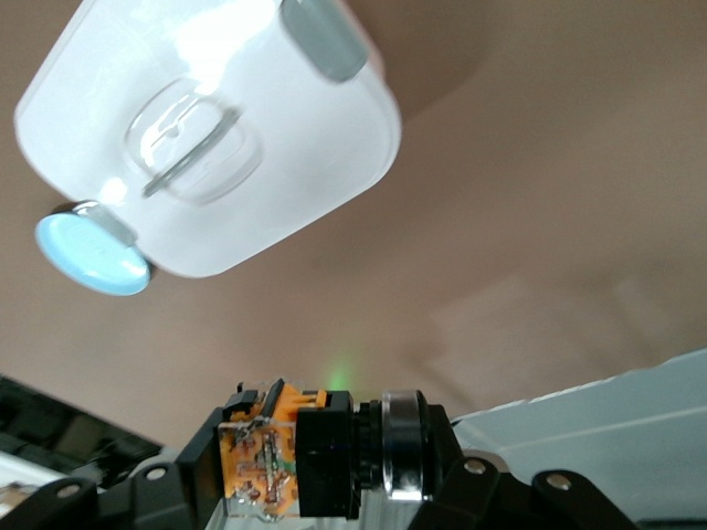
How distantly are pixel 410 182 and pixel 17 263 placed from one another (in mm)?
772

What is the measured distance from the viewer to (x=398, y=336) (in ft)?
2.55

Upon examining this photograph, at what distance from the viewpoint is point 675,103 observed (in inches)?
16.93

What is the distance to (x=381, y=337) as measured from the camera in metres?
0.79

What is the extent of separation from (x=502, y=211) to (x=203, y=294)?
1.758 ft

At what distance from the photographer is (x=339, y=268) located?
677mm

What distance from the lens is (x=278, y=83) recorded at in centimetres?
32.5

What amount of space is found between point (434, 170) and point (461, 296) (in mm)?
234

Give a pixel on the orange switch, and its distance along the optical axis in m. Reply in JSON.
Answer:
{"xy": [277, 459], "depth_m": 0.128}

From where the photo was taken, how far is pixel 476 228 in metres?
0.58

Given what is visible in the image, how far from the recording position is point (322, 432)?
0.13 m

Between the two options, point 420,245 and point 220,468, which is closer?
point 220,468

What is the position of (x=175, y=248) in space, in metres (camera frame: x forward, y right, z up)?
(0.475, -0.202, 0.020)

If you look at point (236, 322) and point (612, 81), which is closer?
point (612, 81)

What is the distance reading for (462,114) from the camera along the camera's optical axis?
1.553 ft

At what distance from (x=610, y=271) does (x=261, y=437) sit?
1.986 feet

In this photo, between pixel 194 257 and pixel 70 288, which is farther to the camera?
pixel 70 288

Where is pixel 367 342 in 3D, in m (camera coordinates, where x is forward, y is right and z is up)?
(0.807, 0.021, -0.144)
